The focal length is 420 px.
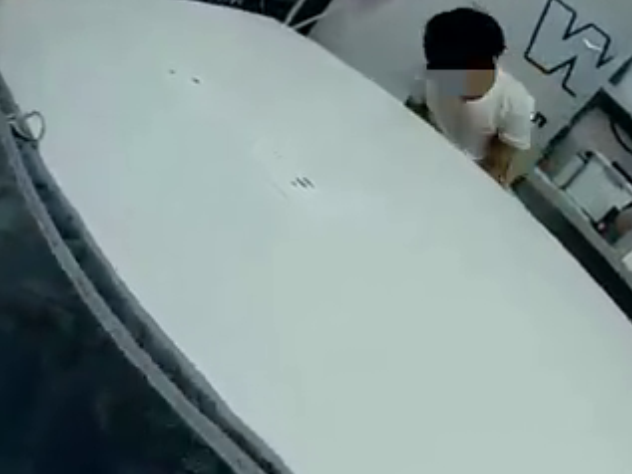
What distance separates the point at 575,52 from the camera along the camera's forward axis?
1759mm

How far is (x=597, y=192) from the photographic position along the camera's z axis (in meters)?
1.28

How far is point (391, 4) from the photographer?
89.92 inches

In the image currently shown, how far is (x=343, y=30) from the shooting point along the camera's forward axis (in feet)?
8.16

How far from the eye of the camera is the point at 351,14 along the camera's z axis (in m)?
2.42

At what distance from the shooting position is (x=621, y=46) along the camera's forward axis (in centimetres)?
159.9
